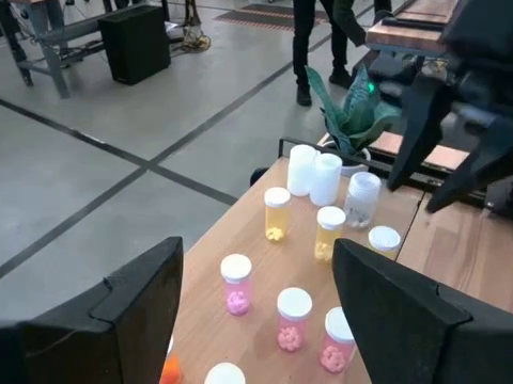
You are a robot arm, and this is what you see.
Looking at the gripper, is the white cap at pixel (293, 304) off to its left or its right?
right
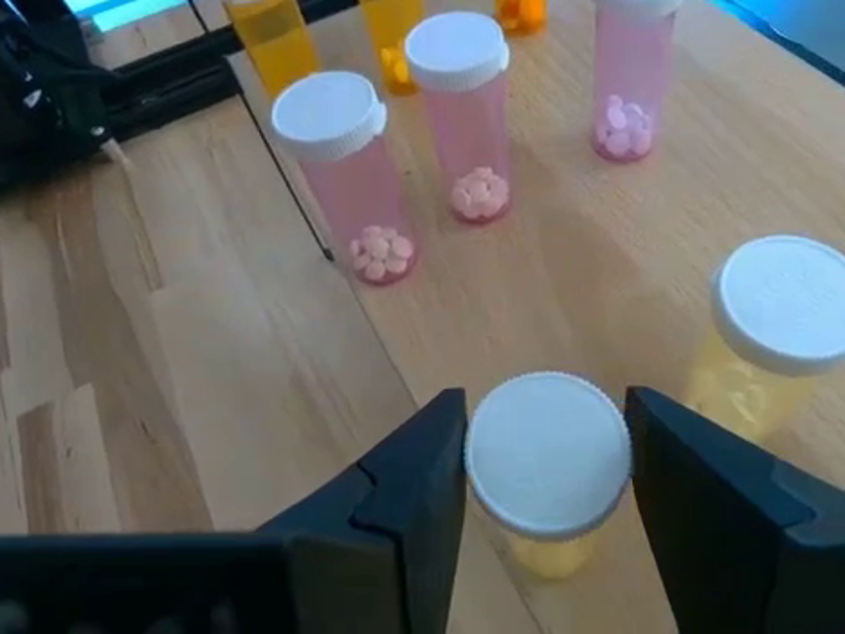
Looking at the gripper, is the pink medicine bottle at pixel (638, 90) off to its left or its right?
right
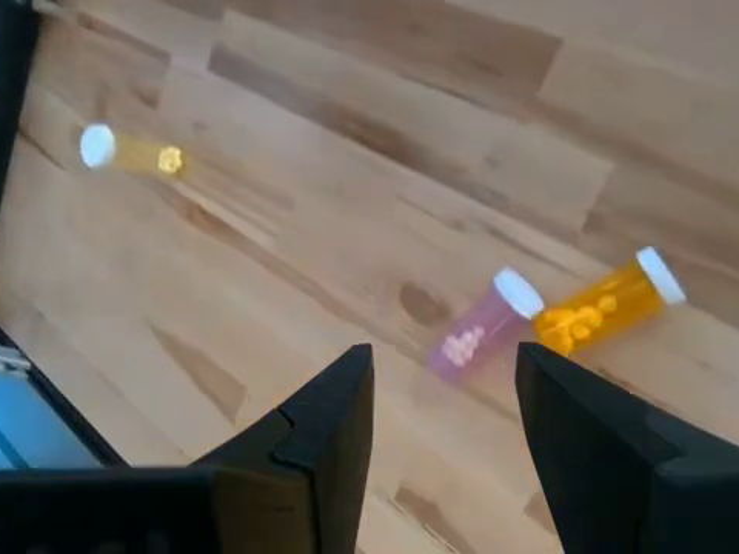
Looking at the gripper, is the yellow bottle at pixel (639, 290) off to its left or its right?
right
